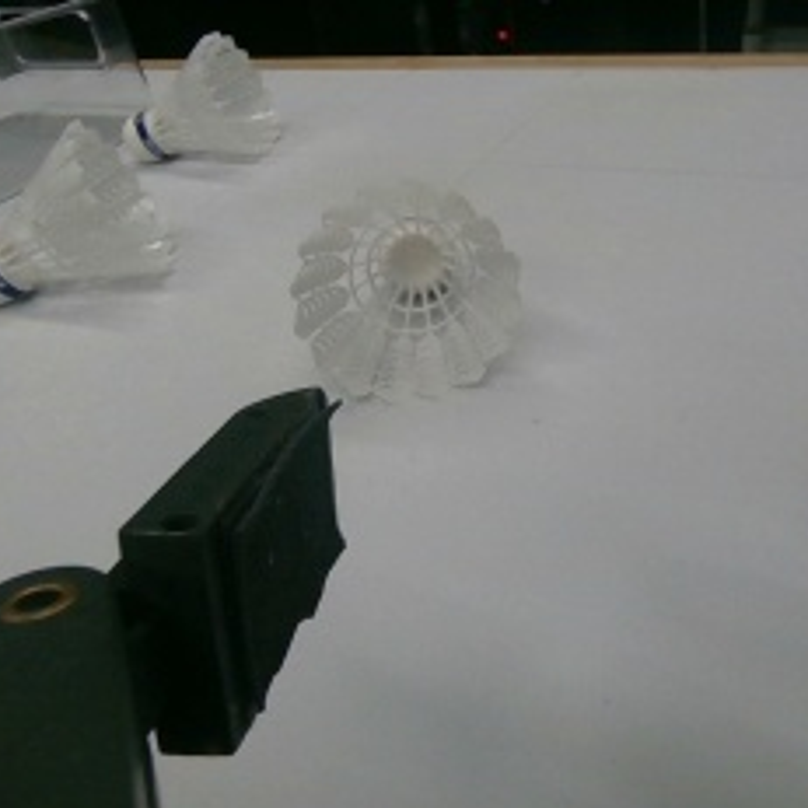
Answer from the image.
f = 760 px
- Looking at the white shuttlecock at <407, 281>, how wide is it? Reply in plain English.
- To grasp the white shuttlecock at <407, 281>, the gripper must open about 63 mm.
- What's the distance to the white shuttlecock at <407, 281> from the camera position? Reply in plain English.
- The camera is separated from the white shuttlecock at <407, 281> by 228 mm.
